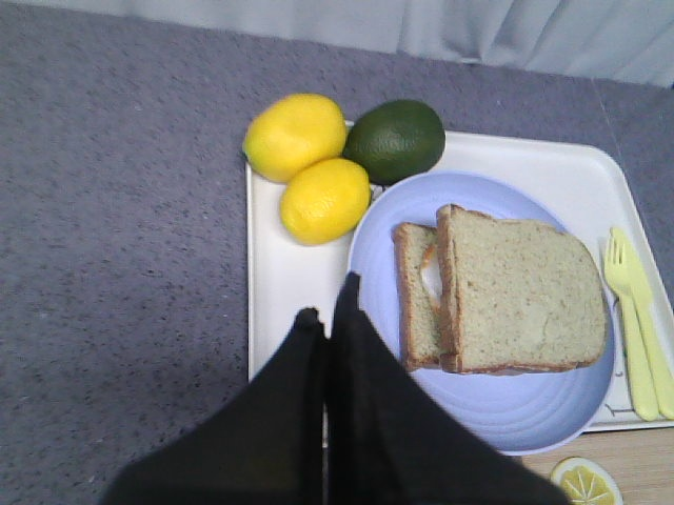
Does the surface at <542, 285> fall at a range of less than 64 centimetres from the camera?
Yes
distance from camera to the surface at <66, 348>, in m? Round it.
Around 0.34 metres.
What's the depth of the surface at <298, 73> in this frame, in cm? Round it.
About 49 centimetres.
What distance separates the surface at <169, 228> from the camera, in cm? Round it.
Maybe 39 centimetres.
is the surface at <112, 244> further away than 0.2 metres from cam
Yes
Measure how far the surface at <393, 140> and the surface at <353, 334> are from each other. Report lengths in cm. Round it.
Looks like 32 centimetres.
